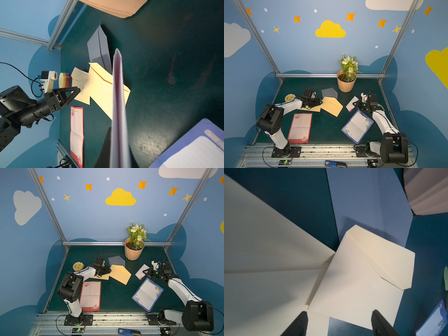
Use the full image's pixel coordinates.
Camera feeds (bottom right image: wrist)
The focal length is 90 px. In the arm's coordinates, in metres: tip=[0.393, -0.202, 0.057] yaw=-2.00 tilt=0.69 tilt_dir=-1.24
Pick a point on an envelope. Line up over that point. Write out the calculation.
Envelope: at (359, 281)
Going straight down, the gripper lands at: (324, 296)
Offset right in the image ≈ 0.062 m
Offset up in the image ≈ 0.012 m
Image right, in the arm's axes = (cos(yaw), sin(yaw)) = (cos(-2.00), sin(-2.00)) = (-0.416, -0.909)
Image up, in the arm's axes = (-sin(yaw), cos(yaw)) = (0.909, -0.416)
Move = offset right * image right + offset up * image up = 0.062 * (-0.416, -0.909) + 0.012 * (0.909, -0.416) = (-0.015, -0.061) m
Target = tip + move = (0.393, -0.202) + (-0.015, -0.061) = (0.378, -0.263) m
Length of the move = sqrt((-0.015)^2 + (-0.061)^2) = 0.063 m
Already lined up (within 0.02 m)? 0.063 >= 0.02, so no
